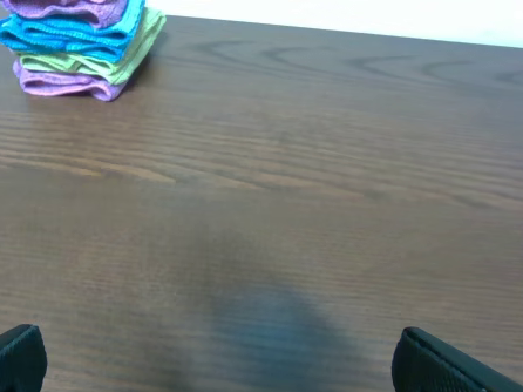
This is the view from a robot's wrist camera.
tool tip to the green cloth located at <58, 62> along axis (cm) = 31.4
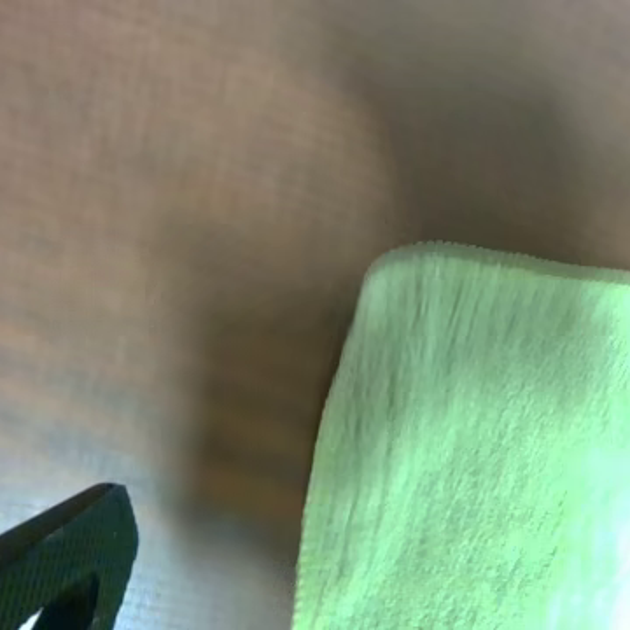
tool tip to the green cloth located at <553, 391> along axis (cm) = 8.8
